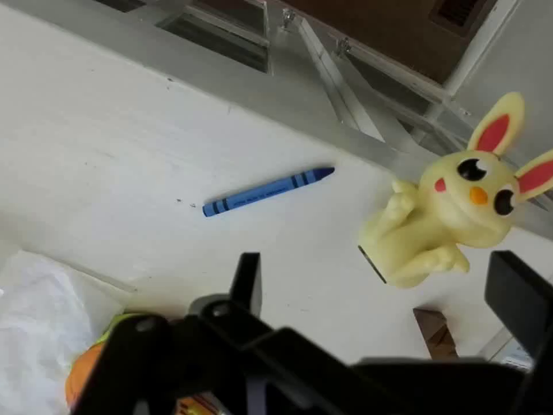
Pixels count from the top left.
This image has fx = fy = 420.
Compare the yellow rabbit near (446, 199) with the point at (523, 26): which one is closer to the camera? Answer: the yellow rabbit near (446, 199)
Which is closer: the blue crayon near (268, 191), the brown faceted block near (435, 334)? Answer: the blue crayon
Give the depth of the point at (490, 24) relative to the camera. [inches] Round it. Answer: 47 in
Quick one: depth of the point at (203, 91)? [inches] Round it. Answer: 9 in
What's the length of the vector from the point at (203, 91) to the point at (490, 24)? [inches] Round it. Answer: 50 in
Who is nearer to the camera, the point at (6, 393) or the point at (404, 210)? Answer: the point at (404, 210)
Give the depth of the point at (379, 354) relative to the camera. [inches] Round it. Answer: 14 in
